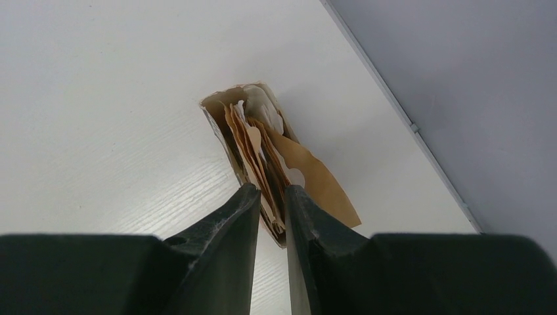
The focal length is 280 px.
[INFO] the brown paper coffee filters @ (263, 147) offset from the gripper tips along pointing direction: 4.7 cm
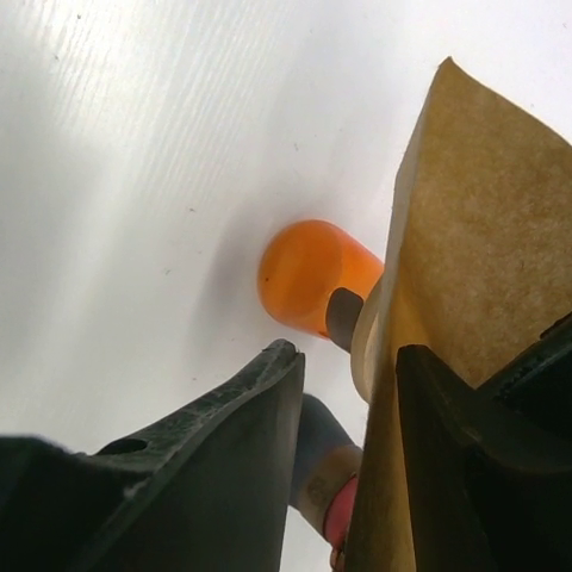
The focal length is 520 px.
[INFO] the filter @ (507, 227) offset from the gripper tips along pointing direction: 0.5 cm
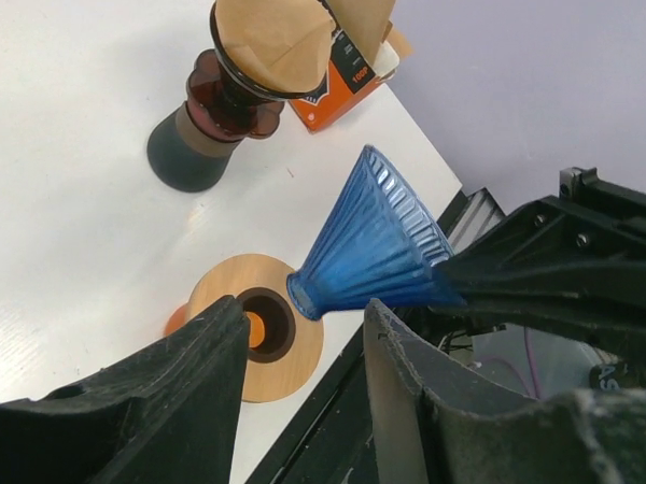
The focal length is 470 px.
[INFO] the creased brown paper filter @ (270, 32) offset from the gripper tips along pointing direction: 28.8 cm
